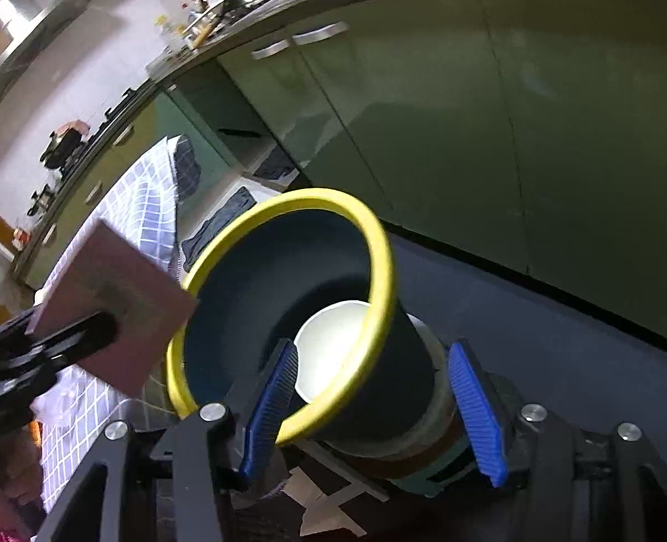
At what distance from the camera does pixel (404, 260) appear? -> Estimated at 104.9 cm.
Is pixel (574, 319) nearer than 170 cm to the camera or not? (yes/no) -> yes
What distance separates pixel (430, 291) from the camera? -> Roughly 94.7 cm.
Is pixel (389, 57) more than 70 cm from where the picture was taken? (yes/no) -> no
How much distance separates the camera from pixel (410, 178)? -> Around 74.1 cm.
